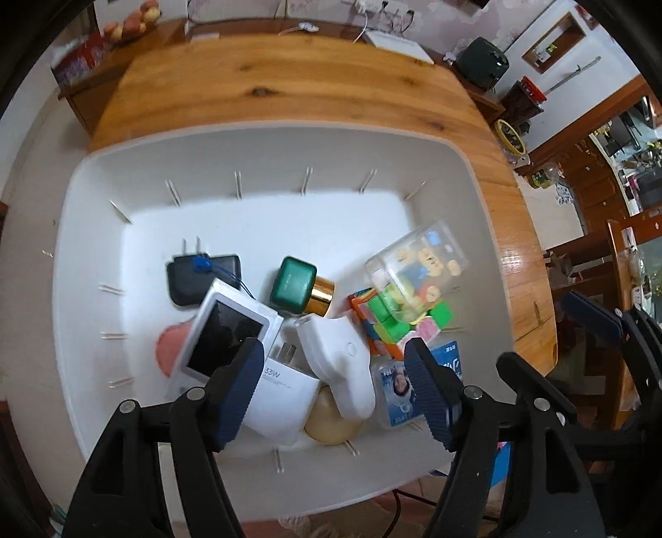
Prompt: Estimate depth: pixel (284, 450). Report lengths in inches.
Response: The camera is 7 inches from pixel (284, 450).

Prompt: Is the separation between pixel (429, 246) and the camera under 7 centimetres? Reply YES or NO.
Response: NO

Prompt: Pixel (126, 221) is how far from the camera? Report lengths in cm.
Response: I'd say 17 centimetres.

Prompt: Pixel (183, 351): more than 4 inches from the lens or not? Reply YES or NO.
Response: YES

